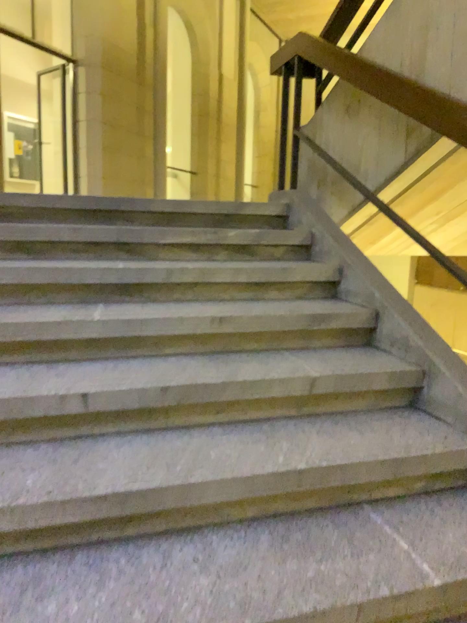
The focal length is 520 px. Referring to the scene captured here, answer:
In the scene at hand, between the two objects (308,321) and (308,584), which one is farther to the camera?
(308,321)

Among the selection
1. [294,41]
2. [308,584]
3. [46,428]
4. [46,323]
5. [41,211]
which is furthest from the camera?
[294,41]

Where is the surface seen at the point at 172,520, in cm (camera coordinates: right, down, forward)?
(-16, 57, 137)

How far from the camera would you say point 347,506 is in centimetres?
150

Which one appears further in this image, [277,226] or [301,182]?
[301,182]

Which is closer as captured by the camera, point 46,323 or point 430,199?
point 46,323

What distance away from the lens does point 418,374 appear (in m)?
1.89

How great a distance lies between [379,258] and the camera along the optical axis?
2576mm

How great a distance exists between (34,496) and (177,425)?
48cm

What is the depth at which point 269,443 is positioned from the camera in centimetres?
156

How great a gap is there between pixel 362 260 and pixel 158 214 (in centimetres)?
117

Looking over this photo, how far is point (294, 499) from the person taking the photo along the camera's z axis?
1.47 meters

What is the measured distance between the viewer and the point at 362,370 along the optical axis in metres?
1.84

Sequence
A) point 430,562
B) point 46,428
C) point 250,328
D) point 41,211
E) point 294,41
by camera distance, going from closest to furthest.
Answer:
point 430,562 → point 46,428 → point 250,328 → point 41,211 → point 294,41

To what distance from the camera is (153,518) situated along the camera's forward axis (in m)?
1.35

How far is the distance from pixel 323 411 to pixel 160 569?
0.82 meters

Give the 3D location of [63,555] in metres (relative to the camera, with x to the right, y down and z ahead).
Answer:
(-0.40, 0.59, 1.23)

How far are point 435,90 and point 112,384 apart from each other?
169cm

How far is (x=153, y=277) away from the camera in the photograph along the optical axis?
218cm

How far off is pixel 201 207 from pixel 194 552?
222cm

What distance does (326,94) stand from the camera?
317 cm

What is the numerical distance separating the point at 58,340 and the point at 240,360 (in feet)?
2.12

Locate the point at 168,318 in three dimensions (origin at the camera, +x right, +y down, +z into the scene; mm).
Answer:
(-236, 52, 1904)
